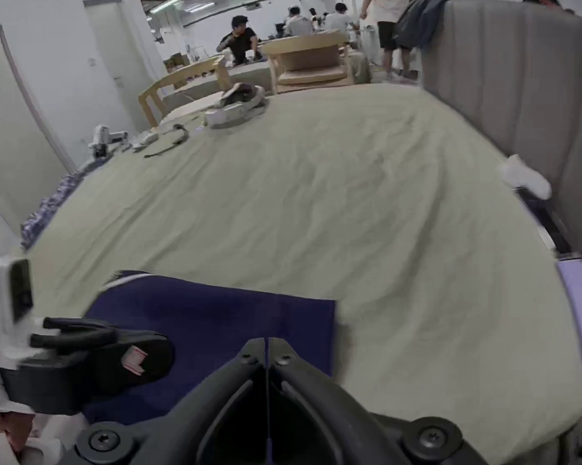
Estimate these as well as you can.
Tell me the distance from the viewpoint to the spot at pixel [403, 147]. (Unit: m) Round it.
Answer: 0.46
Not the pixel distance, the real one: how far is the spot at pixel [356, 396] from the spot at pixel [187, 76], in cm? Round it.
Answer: 193
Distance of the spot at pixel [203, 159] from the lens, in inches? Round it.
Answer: 23
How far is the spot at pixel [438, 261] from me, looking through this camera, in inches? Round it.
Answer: 10
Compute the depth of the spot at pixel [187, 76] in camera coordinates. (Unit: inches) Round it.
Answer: 54
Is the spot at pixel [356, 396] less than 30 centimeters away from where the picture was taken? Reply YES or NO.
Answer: YES
